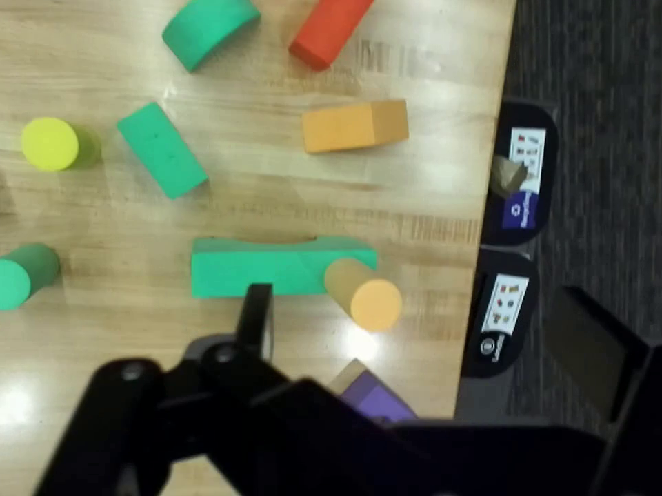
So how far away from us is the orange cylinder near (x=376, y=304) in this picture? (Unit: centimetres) 34.8
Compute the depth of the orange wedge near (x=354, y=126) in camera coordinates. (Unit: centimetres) 43.5
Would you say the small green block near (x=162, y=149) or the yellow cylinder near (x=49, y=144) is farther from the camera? small green block
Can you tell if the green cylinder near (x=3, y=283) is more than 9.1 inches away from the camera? Yes.
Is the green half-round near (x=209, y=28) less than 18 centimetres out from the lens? No.
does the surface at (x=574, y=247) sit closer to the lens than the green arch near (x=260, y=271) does No.
